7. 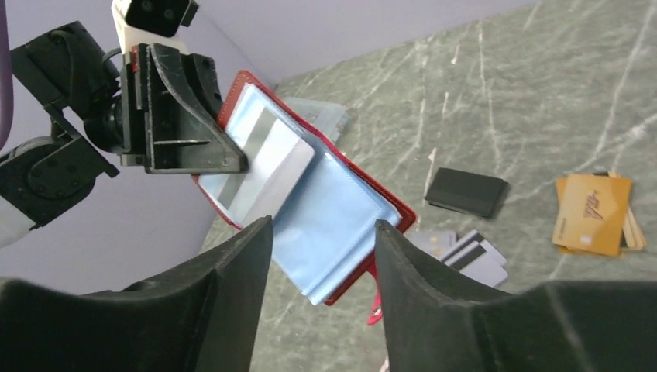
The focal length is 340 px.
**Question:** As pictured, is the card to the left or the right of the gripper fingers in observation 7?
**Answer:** Right

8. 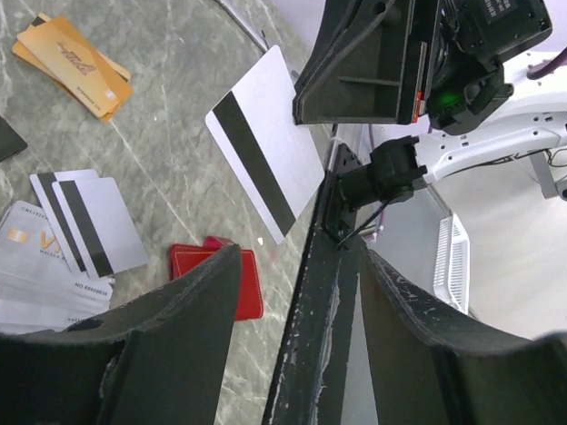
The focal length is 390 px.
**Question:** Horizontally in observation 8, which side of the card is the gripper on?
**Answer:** Right

